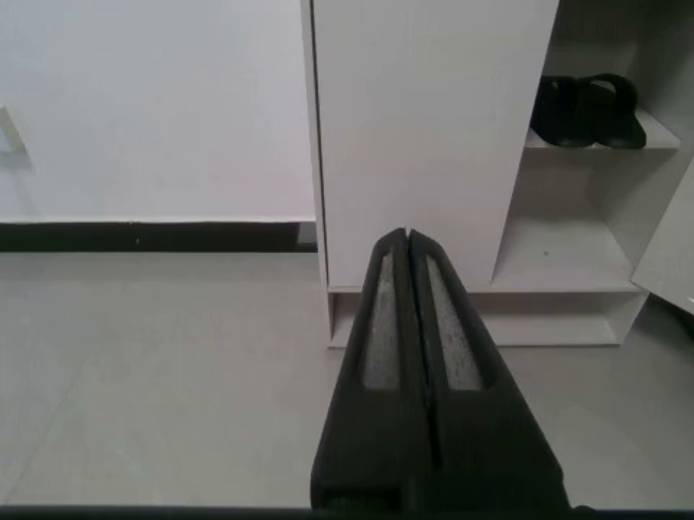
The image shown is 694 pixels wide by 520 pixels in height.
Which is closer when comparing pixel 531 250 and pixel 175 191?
pixel 531 250

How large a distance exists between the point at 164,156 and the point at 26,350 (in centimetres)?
43.9

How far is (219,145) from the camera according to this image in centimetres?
92.5

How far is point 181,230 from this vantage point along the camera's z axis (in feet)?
3.41

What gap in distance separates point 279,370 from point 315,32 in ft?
1.83

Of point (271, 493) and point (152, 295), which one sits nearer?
point (271, 493)

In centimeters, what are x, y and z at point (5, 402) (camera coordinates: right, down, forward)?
(-57.4, 24.0, 81.7)

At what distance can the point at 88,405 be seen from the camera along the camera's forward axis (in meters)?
0.81

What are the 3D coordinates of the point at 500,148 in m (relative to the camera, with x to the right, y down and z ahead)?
(0.197, -0.143, 0.601)

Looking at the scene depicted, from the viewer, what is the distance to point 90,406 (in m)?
0.80

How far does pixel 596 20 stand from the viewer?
77.3 cm

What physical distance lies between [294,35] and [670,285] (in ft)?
2.36

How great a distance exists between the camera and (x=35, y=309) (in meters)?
0.97

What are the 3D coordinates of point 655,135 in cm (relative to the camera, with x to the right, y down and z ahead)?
(46.2, -18.7, 68.9)

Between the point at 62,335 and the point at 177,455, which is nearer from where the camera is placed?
the point at 177,455

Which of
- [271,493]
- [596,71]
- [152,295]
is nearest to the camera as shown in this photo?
[271,493]

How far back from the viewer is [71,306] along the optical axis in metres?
0.97

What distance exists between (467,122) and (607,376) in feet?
1.81

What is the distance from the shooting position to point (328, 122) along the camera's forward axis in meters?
0.57

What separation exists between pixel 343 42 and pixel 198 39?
401 mm

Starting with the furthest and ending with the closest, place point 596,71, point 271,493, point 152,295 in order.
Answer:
1. point 152,295
2. point 596,71
3. point 271,493

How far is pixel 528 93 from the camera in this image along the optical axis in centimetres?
55.3

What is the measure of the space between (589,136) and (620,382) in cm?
44.6
